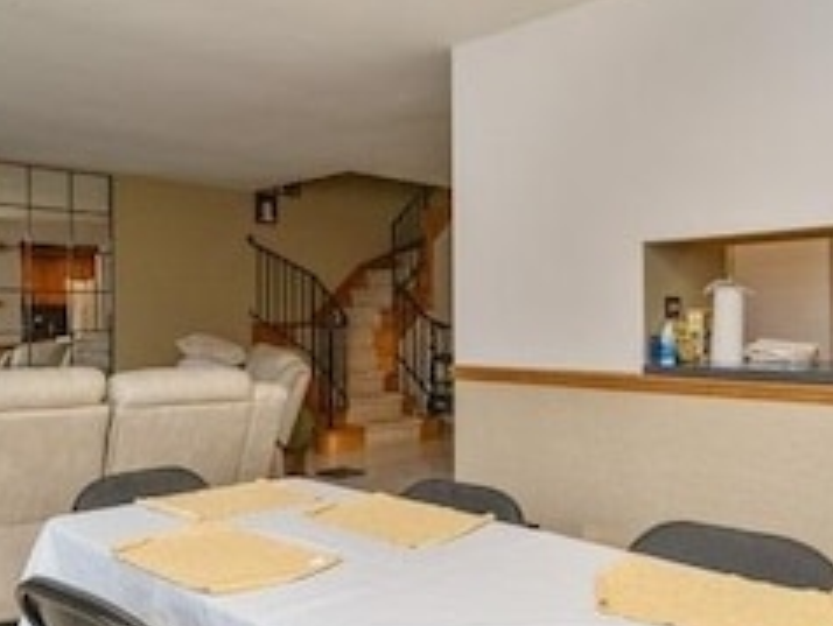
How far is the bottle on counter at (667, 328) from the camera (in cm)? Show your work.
Opposite edges: (668, 295), (664, 370)
True size ≈ 27.5 cm
Size in the image = √((668 - 664)² + (370 - 295)²) = 75 px
Focal length ≈ 850 px
Distance = focal length · true size / size in the image = 850 · 27.5 / 75 = 311.7 cm
